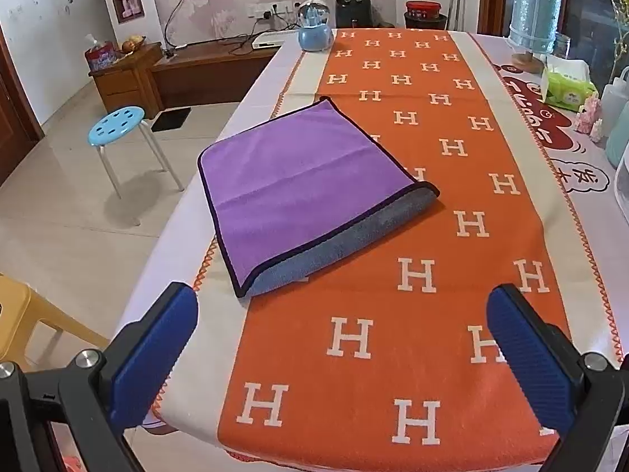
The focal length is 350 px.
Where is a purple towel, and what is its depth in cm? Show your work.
Pixel: (301, 184)
Endpoints: (214, 229), (391, 156)
Size in the image = sqrt((391 - 214)^2 + (229 - 156)^2) = 191 px
True size: about 29.6 cm
Depth = focal length * true size / size in the image = 350 * 29.6 / 191 = 54.2 cm
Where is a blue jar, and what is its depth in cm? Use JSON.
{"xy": [315, 32], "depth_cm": 92.4}
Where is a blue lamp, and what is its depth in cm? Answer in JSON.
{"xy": [536, 15], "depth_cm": 70.1}
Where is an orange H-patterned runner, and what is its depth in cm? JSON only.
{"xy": [413, 313], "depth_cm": 35.7}
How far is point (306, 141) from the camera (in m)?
0.602
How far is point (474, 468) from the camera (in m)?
0.230
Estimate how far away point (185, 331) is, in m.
0.097
